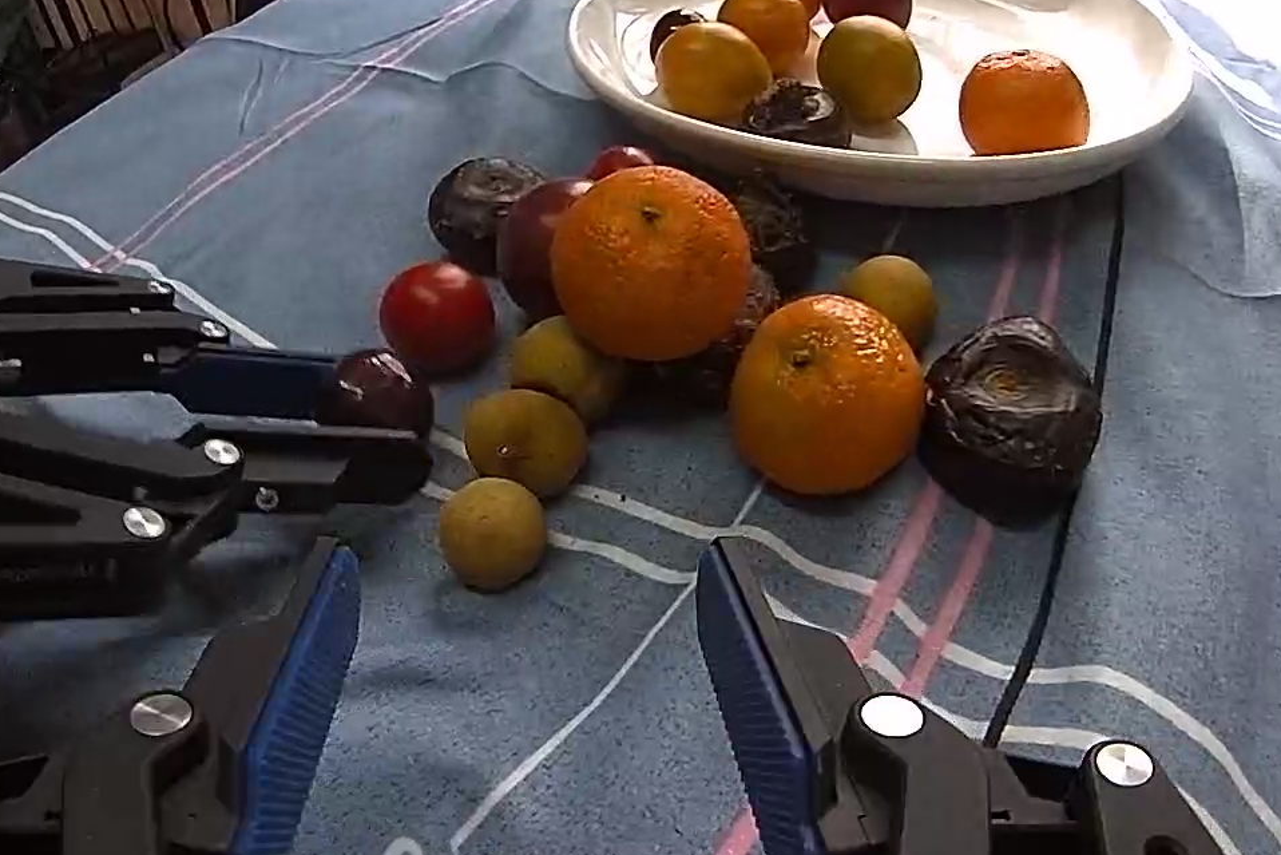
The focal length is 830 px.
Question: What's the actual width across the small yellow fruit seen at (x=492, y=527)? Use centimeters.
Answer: 2.2 cm

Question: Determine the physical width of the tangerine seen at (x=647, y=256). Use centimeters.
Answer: 4.3 cm

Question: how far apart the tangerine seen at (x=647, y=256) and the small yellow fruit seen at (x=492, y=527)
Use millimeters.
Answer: 63 mm

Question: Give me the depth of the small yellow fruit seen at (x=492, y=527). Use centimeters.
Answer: 16.3 cm

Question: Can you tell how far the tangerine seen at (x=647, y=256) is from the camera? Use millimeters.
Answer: 166 mm

